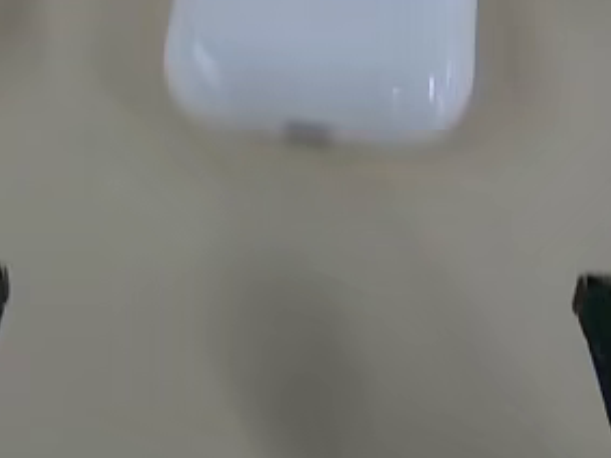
deeper of the point at [609, 288] and the point at [447, 262] = The point at [447, 262].
the point at [327, 195] to the point at [491, 137] straight line = 29 mm.
the point at [346, 351] camera range = 127 mm.
depth of the point at [221, 135] = 142 mm.
point-to-point distance the point at [221, 135]–the point at [609, 288] = 70 mm.
the point at [491, 137] distance to camera = 144 mm.
sensor-to-point at [327, 195] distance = 139 mm.
